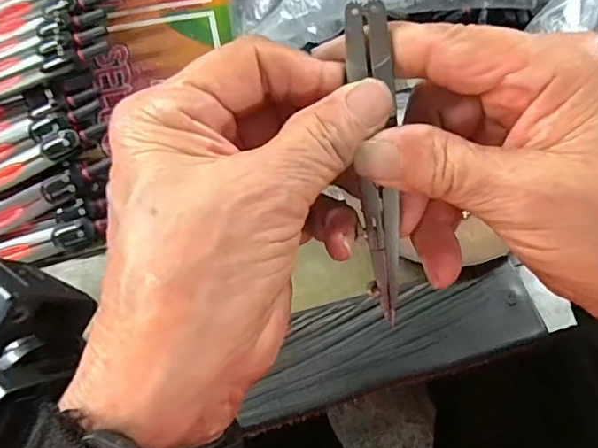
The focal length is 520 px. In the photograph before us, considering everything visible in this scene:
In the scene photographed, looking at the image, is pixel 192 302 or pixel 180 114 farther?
pixel 180 114

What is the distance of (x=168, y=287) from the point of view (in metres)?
0.130

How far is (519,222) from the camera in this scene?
0.494 feet

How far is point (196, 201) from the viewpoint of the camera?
136 mm

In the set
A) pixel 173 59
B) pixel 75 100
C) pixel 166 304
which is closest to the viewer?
pixel 166 304

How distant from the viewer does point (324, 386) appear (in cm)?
25.1

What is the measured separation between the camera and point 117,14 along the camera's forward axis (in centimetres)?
39.7

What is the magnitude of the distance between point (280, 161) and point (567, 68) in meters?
0.086

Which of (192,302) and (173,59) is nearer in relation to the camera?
(192,302)

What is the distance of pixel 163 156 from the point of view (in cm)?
14.6

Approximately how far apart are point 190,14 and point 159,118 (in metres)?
0.278

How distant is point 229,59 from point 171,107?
23 millimetres

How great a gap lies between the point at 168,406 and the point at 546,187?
119mm

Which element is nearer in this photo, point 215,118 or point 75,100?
point 215,118

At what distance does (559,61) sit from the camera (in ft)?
0.478

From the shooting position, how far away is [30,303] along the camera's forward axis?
0.512ft

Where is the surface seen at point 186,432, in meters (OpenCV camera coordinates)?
(-0.030, 0.058, 0.141)

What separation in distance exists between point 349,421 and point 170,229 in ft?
2.604

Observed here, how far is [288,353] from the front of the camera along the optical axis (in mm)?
264

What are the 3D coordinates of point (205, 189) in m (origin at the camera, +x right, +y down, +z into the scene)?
(-0.024, -0.008, 0.138)

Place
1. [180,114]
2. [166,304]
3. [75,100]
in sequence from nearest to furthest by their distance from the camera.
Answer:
[166,304] < [180,114] < [75,100]

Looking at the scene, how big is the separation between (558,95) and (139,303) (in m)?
0.129

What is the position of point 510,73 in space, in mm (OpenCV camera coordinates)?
(63, -44, 151)
